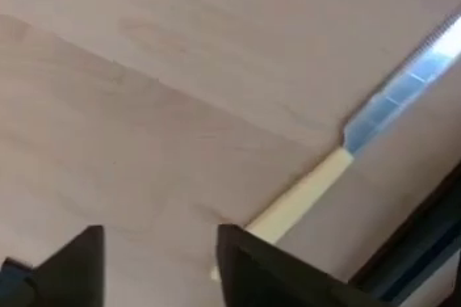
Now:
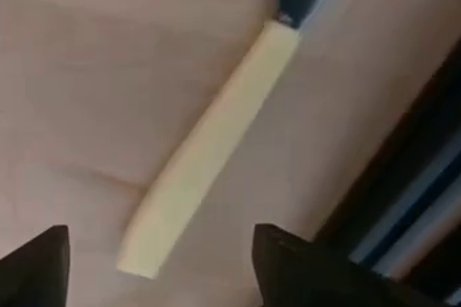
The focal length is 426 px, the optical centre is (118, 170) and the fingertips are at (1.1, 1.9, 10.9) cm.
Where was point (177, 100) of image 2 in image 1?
[275, 178]
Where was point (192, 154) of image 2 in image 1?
[275, 213]
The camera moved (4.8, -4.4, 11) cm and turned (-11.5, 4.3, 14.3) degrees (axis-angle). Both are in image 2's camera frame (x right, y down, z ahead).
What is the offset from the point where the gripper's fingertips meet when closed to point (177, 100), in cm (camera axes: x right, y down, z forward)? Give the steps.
Same point in image 1: (275, 178)
Lens distortion: small
Corrected for the turn = (275, 178) rotated by (11.5, -4.3, -14.3) degrees = (230, 58)
Disparity in x = 230 − 177 = 53 px
Pixels from centre = 230 − 118 = 112 px
Depth = (focal length × move right − pixels from centre × move ahead) ÷ disparity = (426 × 4.8 − 112 × 11) ÷ 53 = (2044.8 − 1232) ÷ 53 = 812.8 ÷ 53 = 15.3 cm
Right of the camera = (x − centre x) × depth ÷ focal length = (177 − 118) × 15.3 ÷ 426 = 2.1 cm
Down from the camera = (y − centre y) × depth ÷ focal length = (100 − 170) × 15.3 ÷ 426 = -2.5 cm
From the fingertips = (right, down, depth) − fingertips = (2.1, -2.5, 15.3) − (1.1, 1.9, 10.9) = (1.0, -4.4, 4.4) cm
Would the fingertips close on that exact spot? no
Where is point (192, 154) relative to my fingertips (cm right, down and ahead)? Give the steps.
Same point in image 1: (275, 213)
Lens distortion: small
Corrected for the turn = (275, 213) rotated by (11.5, -4.3, -14.3) degrees = (236, 92)
Disparity in y = 92 − 154 = -62 px
Pixels from centre = 92 − 170 = -78 px
Depth = (focal length × move down − pixels from centre × move ahead) ÷ disparity = (426 × (-4.4) − (-78) × 11) ÷ (-62) = (-1874.4 − (-858)) ÷ (-62) = -1016.4 ÷ (-62) = 16.4 cm
Right of the camera = (x − centre x) × depth ÷ focal length = (192 − 118) × 16.4 ÷ 426 = 2.8 cm
Down from the camera = (y − centre y) × depth ÷ focal length = (154 − 170) × 16.4 ÷ 426 = -0.6 cm
From the fingertips = (right, down, depth) − fingertips = (2.8, -0.6, 16.4) − (1.1, 1.9, 10.9) = (1.7, -2.5, 5.5) cm
Would the fingertips close on that exact spot? no
